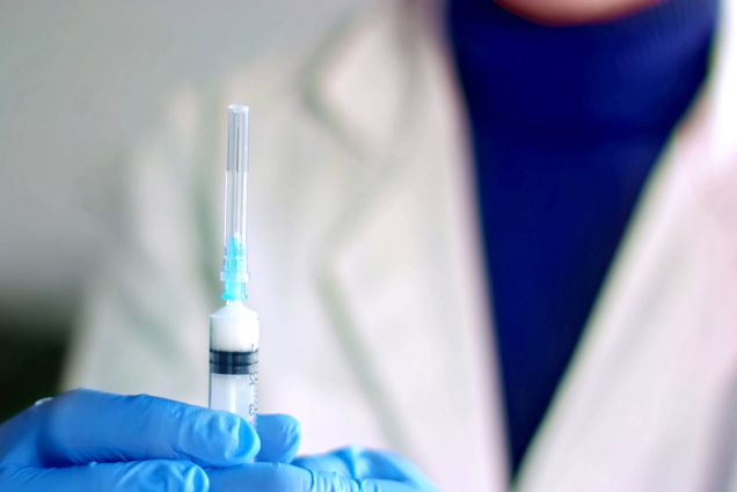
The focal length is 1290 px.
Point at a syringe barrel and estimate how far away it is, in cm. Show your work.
Position in the image: (234, 360)
Edge pixels: (233, 302), (235, 413)
Size in the image = √((235 − 233)² + (413 − 302)²) = 111 px
True size ≈ 2.8 cm
Depth = focal length × true size / size in the image = 1290 × 2.8 / 111 = 32.5 cm
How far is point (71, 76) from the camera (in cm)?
41.8
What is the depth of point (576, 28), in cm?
40.0
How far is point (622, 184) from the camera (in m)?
0.406
